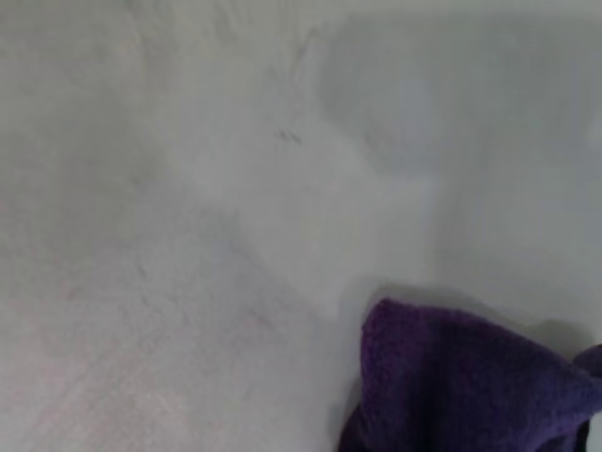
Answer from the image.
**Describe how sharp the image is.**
Soft and somewhat blurry.

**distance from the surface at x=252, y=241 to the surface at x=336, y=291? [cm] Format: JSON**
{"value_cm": 3.4}

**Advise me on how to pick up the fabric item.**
Pinch a raised fold gently and lift it slowly, since it looks soft and flexible.

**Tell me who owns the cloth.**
The photo can't show who owns it.

